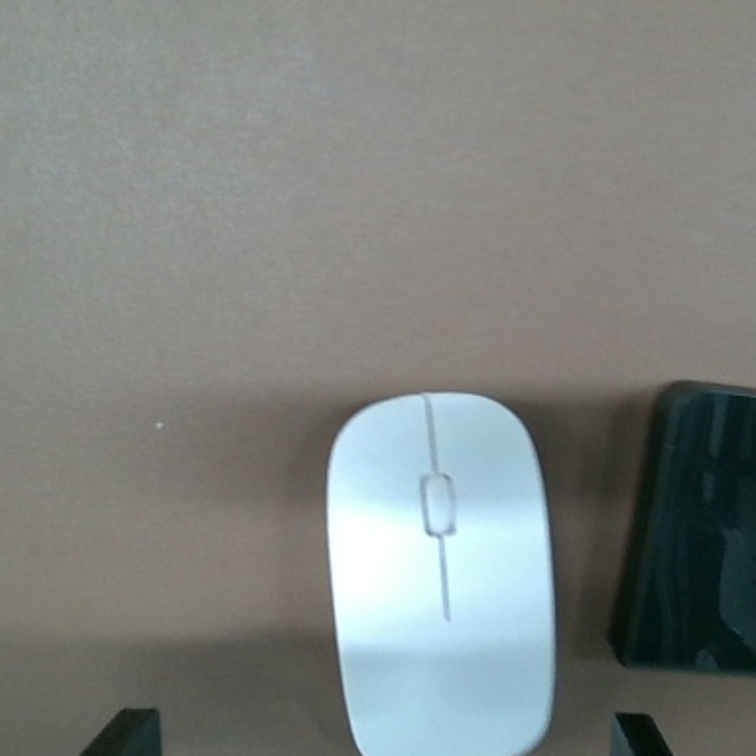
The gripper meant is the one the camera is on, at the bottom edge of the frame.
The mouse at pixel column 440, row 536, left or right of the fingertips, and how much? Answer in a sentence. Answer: It's 1.1cm right.
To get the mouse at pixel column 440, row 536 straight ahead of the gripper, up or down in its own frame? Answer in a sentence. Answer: Move the gripper up.
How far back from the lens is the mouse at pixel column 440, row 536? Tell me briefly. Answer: Somewhere near 20.0cm.
